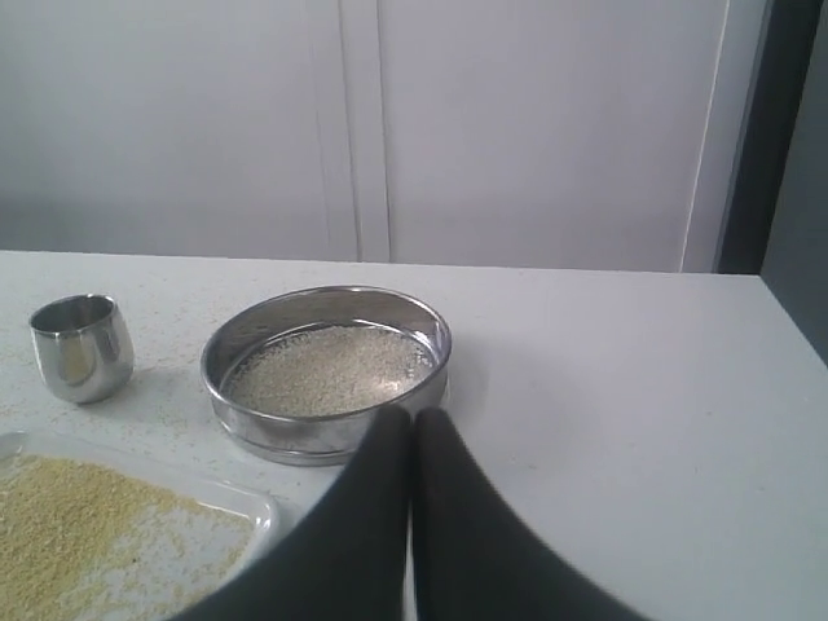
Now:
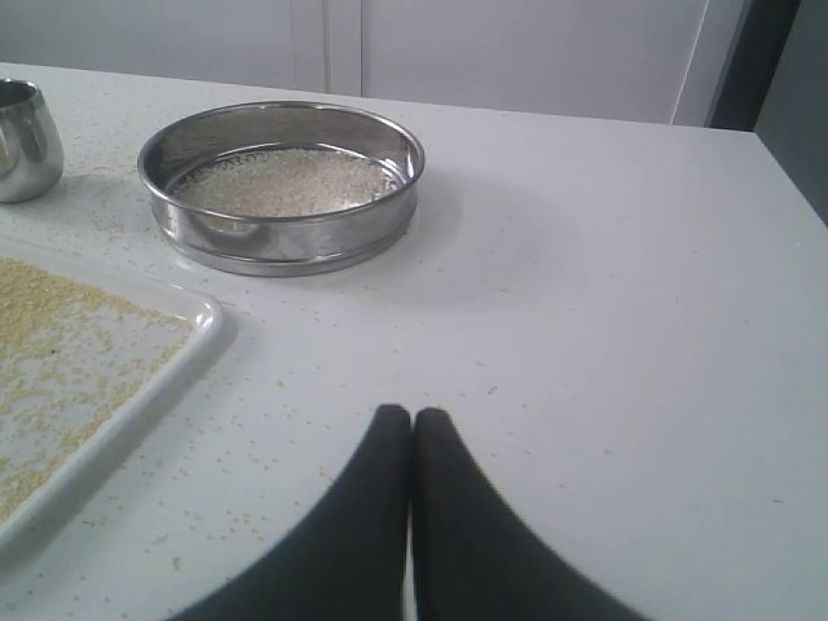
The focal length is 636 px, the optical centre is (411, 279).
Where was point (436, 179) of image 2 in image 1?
[463, 346]
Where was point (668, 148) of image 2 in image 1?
[677, 298]
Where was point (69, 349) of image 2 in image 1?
[147, 557]
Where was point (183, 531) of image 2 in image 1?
out of view
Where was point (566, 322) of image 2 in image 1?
[593, 501]
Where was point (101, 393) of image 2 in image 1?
[177, 602]
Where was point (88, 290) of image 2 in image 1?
[161, 492]
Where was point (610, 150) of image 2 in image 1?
[622, 305]
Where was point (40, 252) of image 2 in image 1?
[117, 455]
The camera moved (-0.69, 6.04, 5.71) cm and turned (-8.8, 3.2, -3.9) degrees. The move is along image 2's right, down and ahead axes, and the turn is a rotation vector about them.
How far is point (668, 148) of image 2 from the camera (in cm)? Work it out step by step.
Match in image 1: (677, 298)
Lens distortion: small
Corrected for the turn = (677, 298) rotated by (8.8, -3.2, 3.9) degrees = (639, 217)
Disparity in y = 217 - 148 = 69 px
Pixels from centre = 217 - 279 = -62 px
Depth = (focal length * move down - pixels from centre * move ahead) / disparity = (636 * 6.04 - (-62) * 5.71) / 69 = (3841.44 - (-354.02)) / 69 = 4195.46 / 69 = 60.8 cm
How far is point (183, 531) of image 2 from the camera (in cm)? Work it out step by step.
Match in image 1: out of view, so can't triangulate
Depth by eye: about 27.6 cm
